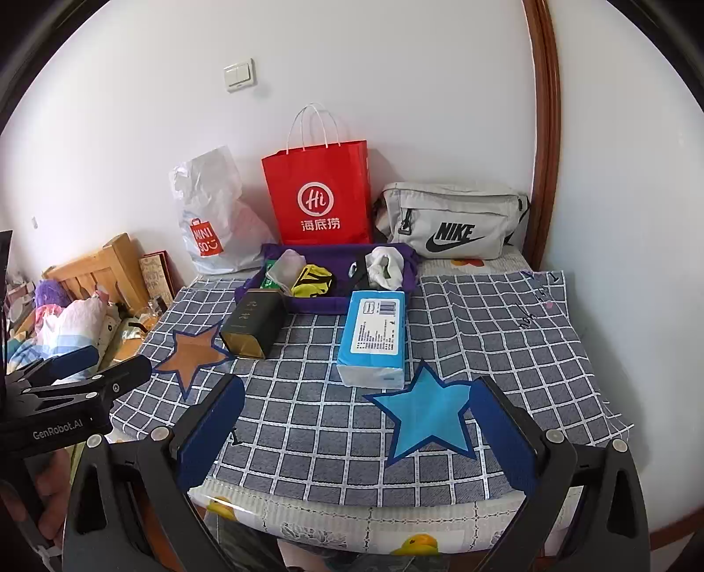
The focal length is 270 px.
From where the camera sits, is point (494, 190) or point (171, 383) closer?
point (171, 383)

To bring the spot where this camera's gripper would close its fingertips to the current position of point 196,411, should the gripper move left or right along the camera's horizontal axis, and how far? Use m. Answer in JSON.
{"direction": "left", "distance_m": 0.057}

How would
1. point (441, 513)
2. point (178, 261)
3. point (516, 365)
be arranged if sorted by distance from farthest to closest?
point (178, 261) > point (516, 365) > point (441, 513)

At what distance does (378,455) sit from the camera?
0.29m

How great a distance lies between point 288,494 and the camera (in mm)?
254

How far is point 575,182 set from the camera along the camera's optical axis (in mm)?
457

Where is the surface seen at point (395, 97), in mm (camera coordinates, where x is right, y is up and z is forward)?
(92, 495, 527)

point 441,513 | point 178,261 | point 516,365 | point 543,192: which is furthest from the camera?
point 178,261

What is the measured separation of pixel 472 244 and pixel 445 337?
27.6cm

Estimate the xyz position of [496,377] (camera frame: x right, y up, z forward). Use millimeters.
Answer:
(209, -117, 358)

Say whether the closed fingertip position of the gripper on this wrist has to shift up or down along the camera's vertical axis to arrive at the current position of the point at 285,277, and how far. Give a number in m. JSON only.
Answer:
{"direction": "up", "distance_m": 0.084}

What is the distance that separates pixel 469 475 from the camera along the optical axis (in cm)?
25.4

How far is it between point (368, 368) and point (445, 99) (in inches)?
25.32

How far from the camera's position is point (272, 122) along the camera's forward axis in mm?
577

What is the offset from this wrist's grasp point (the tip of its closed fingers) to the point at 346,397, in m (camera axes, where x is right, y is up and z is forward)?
(-0.016, -0.101, 0.236)

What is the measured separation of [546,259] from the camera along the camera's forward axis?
0.66 m

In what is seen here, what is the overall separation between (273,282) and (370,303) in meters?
0.23

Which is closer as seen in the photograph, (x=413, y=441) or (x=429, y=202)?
(x=413, y=441)

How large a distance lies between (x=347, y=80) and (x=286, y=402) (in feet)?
2.31

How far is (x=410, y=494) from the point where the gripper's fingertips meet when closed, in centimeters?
22.7

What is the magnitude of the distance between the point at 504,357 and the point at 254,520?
0.43 meters

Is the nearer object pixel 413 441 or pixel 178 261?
pixel 413 441

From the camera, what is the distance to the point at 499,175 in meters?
0.62

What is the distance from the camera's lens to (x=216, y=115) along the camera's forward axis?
55.3 cm

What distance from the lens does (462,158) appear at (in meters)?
0.60

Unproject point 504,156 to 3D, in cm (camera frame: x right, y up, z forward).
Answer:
(40.0, 38.9, 58.2)

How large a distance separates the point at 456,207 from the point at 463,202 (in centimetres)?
2.1
